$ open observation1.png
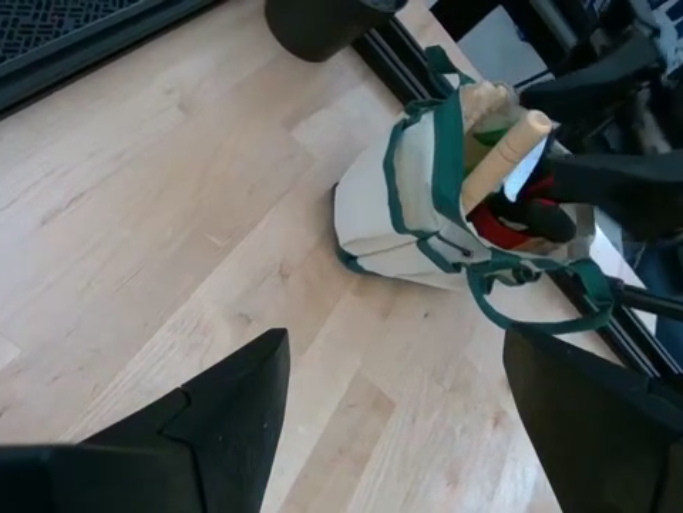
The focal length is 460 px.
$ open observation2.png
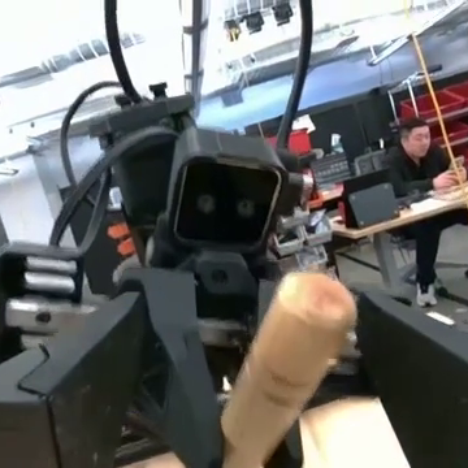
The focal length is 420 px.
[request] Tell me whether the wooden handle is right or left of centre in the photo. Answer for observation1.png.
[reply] right
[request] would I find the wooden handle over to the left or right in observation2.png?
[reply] right
